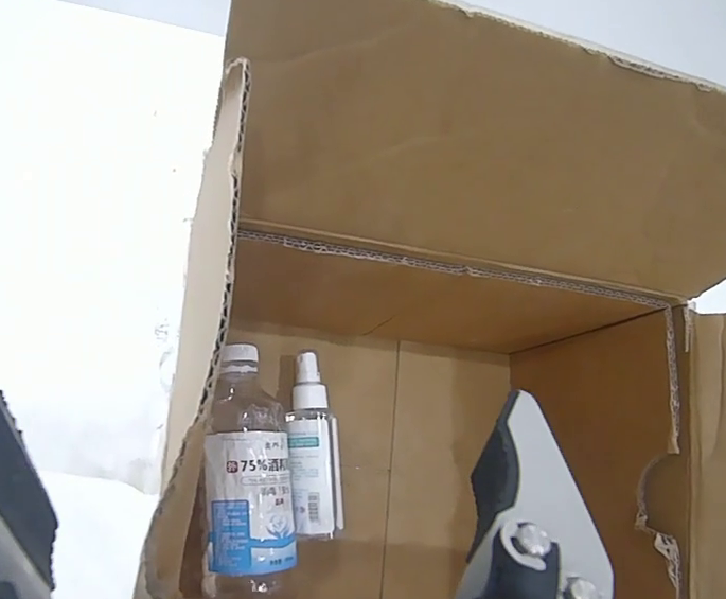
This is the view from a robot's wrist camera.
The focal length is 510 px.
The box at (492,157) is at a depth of 24.1 centimetres.
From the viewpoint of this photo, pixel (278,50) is 18.8 centimetres away.
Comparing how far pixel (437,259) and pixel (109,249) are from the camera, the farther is pixel (109,249).
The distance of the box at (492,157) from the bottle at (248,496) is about 23.6 centimetres.
